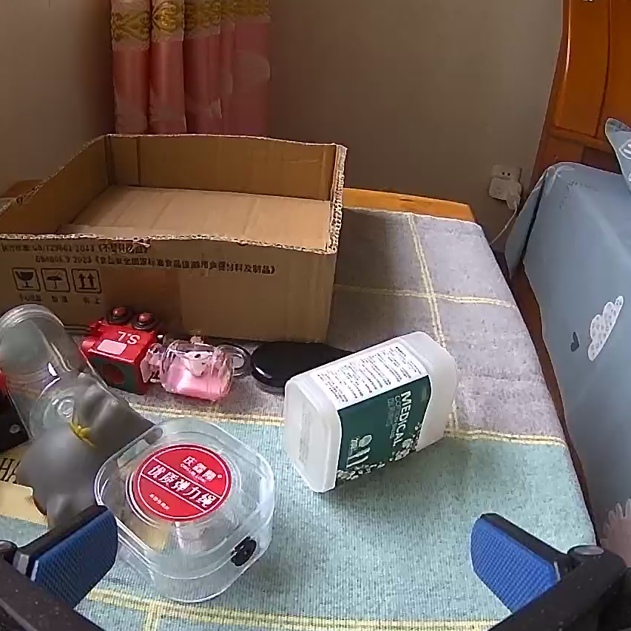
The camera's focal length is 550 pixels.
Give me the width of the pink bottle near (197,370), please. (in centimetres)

4.6 centimetres

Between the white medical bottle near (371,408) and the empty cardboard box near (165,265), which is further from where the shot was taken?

The empty cardboard box

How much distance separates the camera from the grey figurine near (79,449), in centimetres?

25.6 centimetres

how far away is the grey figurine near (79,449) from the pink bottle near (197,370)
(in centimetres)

10.0 centimetres

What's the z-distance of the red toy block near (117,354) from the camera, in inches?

13.1 inches

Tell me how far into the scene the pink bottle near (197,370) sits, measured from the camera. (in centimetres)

33.5 centimetres

